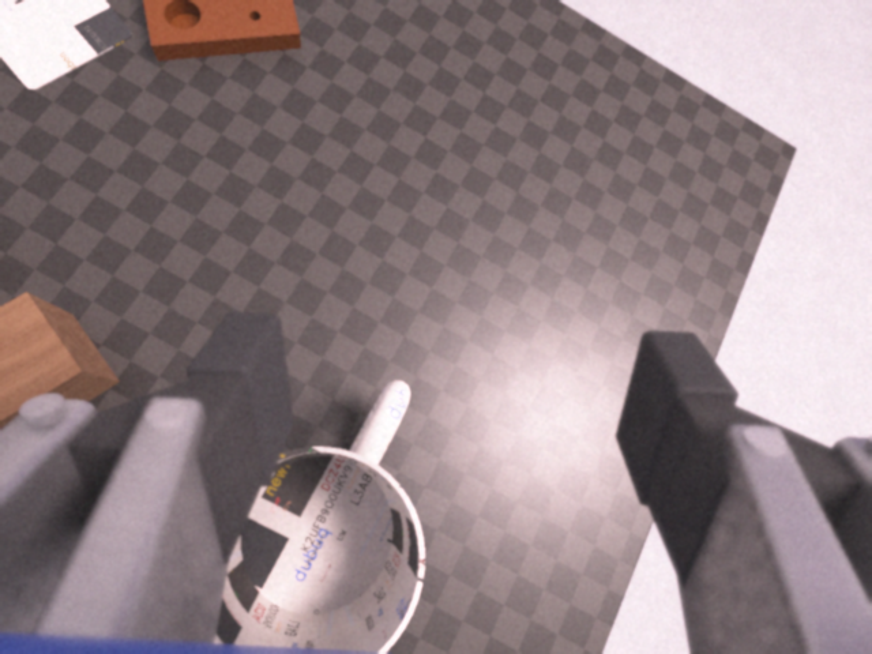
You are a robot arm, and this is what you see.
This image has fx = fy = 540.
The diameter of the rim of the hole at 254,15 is 0.2 inches.
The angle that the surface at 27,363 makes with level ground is 0 deg.
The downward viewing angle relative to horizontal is 74 deg.
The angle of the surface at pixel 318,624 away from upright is 5 deg.
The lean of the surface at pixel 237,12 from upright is 90 deg.
